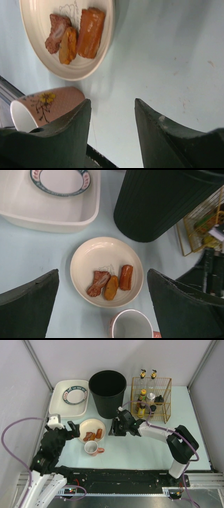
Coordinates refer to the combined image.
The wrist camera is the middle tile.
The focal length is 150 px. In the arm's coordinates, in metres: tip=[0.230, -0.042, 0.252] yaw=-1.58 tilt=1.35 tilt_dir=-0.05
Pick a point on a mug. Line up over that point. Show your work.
Mug: at (131, 326)
Going straight down, the gripper lands at: (81, 308)
Offset right in the picture ≈ 0.108 m
Offset up in the picture ≈ -0.040 m
Picture right, in the arm's axes = (cos(yaw), sin(yaw)) = (cos(-1.58), sin(-1.58)) = (-0.009, -1.000)
Picture up, in the arm's axes = (-sin(yaw), cos(yaw)) = (1.000, -0.009)
Move = offset right · picture right + offset up · picture up = 0.108 · (-0.009, -1.000) + (-0.040) · (1.000, -0.009) = (-0.041, -0.108) m
Target = tip + move = (0.230, -0.042) + (-0.041, -0.108) = (0.189, -0.150) m
Length of the move = √((-0.041)² + (-0.108)²) = 0.116 m
Lined up before the move (within 0.02 m)? 0.116 ≥ 0.02, so no
